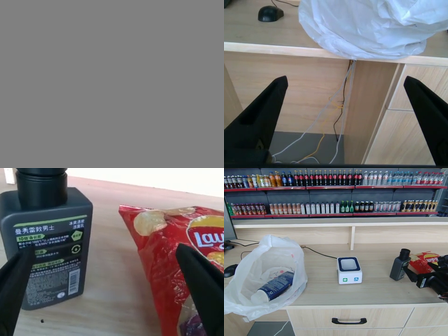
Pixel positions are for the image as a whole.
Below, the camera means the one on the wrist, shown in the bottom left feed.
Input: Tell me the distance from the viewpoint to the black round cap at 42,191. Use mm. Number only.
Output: 106
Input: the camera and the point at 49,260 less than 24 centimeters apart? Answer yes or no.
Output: Yes
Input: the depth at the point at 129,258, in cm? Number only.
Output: 24.3
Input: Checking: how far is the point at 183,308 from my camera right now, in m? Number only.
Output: 0.135
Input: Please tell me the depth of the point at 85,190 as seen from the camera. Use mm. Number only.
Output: 372
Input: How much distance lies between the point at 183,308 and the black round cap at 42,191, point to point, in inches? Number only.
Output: 4.8
